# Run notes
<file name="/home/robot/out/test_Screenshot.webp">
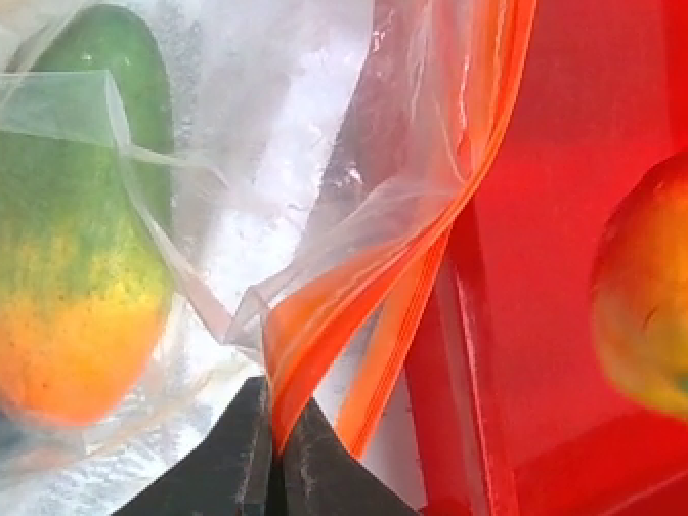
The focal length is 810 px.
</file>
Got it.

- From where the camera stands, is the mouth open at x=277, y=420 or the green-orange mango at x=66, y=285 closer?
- the mouth open
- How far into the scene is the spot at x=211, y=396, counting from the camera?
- 319 millimeters
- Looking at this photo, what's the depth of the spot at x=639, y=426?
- 436 millimeters
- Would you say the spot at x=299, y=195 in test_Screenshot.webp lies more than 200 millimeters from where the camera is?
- yes
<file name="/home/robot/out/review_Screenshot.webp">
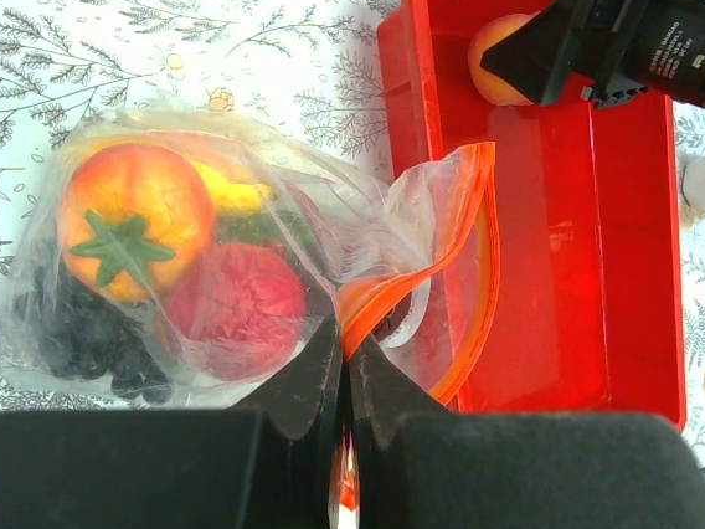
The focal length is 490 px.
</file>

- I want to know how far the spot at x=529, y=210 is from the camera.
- 480 millimeters
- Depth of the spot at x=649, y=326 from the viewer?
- 501 millimeters
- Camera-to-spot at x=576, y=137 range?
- 505 millimeters
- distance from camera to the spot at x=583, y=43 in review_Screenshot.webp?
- 326 millimeters
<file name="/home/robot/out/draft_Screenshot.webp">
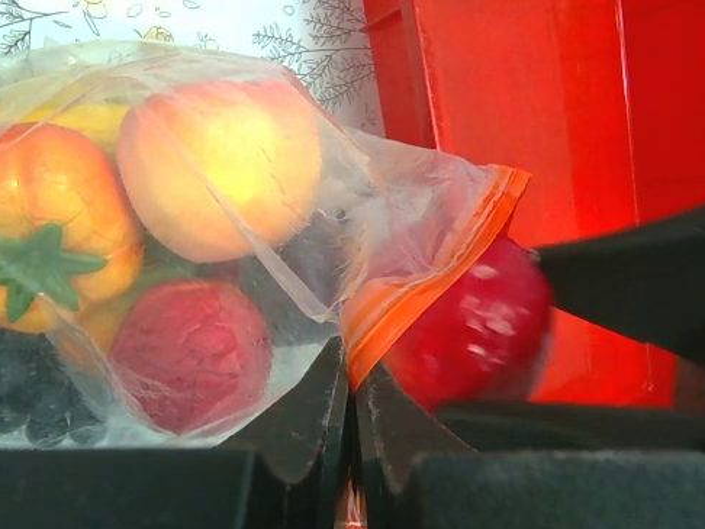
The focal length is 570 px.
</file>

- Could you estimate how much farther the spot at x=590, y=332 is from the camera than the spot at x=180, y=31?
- 178 millimeters
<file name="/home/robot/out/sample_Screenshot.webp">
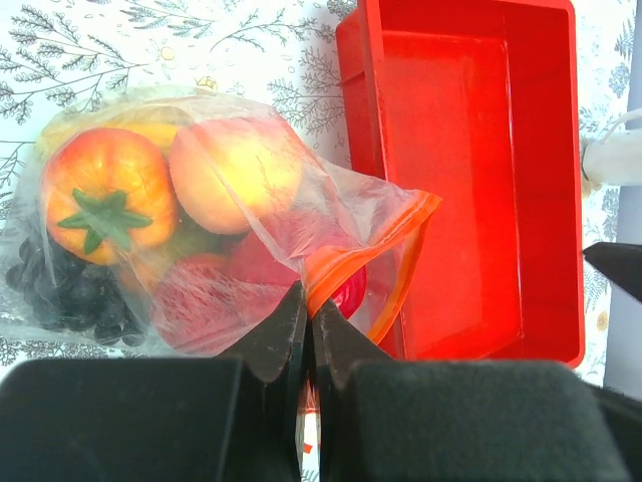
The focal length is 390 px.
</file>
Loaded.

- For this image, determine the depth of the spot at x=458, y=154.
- 468 millimeters
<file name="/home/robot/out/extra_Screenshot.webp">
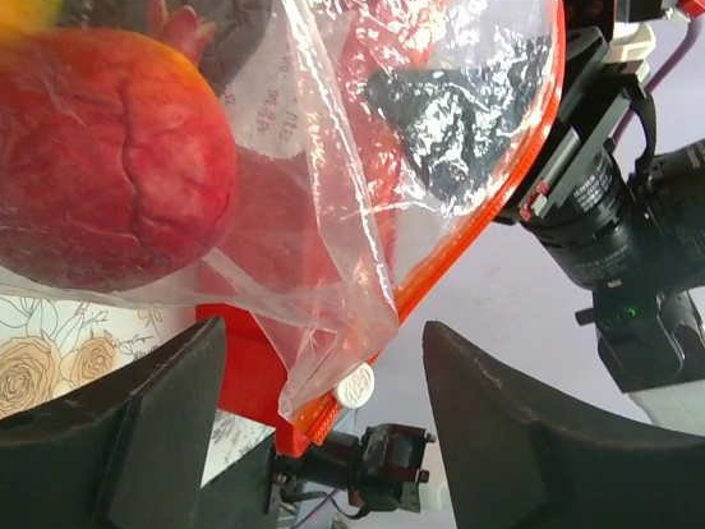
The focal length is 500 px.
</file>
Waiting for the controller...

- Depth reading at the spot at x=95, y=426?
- 68 millimeters
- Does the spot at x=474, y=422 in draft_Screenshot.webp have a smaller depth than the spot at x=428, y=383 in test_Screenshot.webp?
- yes
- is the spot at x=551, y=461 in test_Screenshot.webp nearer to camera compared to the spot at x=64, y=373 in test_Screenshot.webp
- no
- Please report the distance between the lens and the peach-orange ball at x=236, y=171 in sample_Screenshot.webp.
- 219 millimeters
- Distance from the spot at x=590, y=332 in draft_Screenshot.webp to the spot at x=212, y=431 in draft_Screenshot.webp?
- 374 millimeters
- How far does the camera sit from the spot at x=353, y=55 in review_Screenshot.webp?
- 388 millimeters
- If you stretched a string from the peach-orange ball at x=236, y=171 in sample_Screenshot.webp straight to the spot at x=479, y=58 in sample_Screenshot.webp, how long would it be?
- 398 millimeters
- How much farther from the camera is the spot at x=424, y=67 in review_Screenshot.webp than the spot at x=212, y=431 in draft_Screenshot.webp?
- 96 millimeters
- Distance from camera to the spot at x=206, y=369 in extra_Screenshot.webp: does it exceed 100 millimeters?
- yes
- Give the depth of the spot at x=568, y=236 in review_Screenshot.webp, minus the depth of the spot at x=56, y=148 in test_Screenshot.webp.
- 289 millimeters
